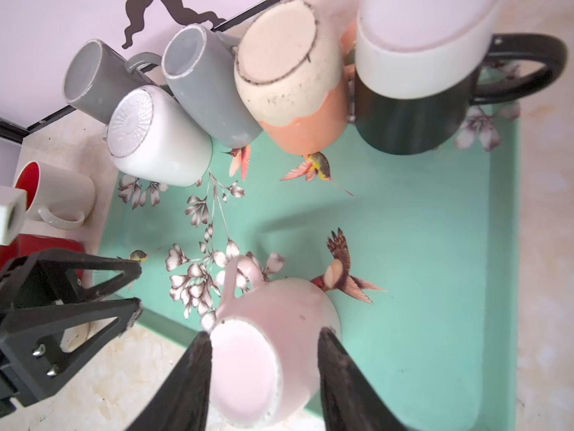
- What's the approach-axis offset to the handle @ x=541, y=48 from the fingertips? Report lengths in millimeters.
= 97
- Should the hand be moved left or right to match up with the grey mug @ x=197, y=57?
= left
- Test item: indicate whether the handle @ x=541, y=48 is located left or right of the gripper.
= right
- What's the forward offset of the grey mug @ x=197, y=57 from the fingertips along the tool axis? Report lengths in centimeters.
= 17.6
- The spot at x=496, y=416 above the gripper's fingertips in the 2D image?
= no
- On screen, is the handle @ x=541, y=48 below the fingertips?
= no
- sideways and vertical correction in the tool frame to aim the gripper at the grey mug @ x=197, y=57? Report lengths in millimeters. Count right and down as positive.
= [-59, -102]
